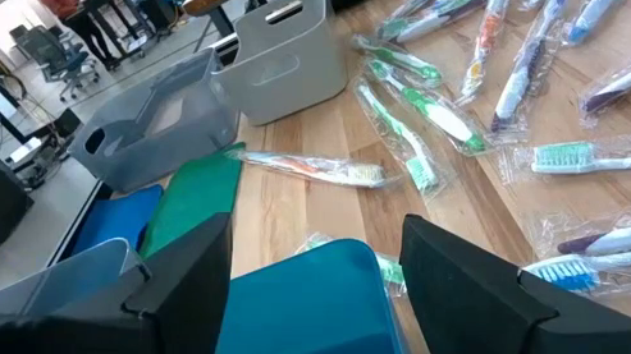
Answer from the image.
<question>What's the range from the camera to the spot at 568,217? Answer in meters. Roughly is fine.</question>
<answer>0.24</answer>
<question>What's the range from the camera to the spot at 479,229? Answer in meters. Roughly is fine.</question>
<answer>0.26</answer>
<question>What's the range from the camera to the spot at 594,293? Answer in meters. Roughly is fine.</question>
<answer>0.21</answer>
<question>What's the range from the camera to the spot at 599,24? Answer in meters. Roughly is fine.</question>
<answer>0.36</answer>
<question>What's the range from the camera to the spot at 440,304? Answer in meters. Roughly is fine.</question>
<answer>0.09</answer>
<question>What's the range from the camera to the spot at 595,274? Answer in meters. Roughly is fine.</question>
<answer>0.21</answer>
